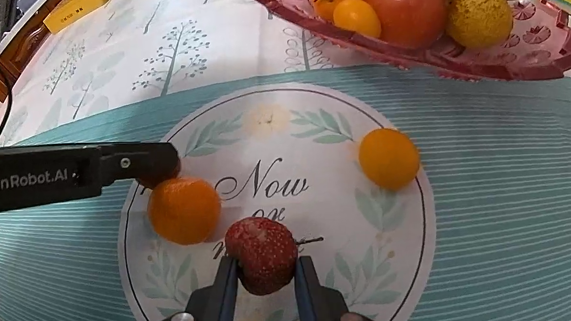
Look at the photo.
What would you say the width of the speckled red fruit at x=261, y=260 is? 2.5 cm
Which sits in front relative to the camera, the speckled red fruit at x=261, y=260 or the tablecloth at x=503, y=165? The speckled red fruit
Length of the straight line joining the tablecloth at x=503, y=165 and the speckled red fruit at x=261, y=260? 16.8 cm
